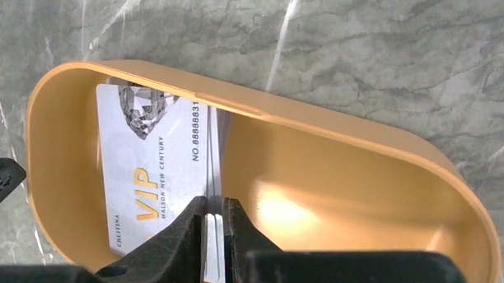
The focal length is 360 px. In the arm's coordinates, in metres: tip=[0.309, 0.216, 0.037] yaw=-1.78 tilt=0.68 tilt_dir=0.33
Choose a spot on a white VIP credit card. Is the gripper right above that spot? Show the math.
White VIP credit card: at (152, 122)
Where the gripper would land: (240, 185)
Offset right in the picture ≈ -0.030 m
Offset up in the picture ≈ 0.032 m
Picture right, in the arm's axes = (cos(yaw), sin(yaw)) = (cos(-1.78), sin(-1.78)) = (-0.208, -0.978)
Picture up, in the arm's axes = (-sin(yaw), cos(yaw)) = (0.978, -0.208)
Move = offset right * picture right + offset up * picture up = -0.030 * (-0.208, -0.978) + 0.032 * (0.978, -0.208) = (0.038, 0.023) m
Target = tip + move = (0.309, 0.216) + (0.038, 0.023) = (0.347, 0.239) m
Distance to move = sqrt(0.038^2 + 0.023^2) = 0.044 m
Lined up (within 0.02 m)? 0.044 >= 0.02, so no
